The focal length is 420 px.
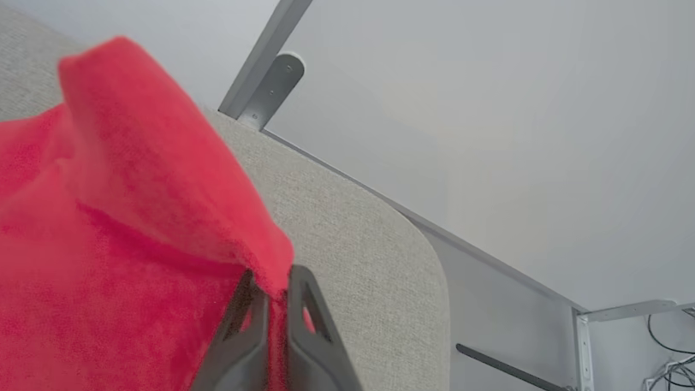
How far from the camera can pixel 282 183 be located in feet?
1.03

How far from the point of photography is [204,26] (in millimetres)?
462

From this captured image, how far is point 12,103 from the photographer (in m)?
0.24

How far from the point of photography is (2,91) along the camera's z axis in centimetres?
24.2

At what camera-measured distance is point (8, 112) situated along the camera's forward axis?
0.24m

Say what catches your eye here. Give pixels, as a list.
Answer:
- grey post [294, 8]
- garment [50, 307]
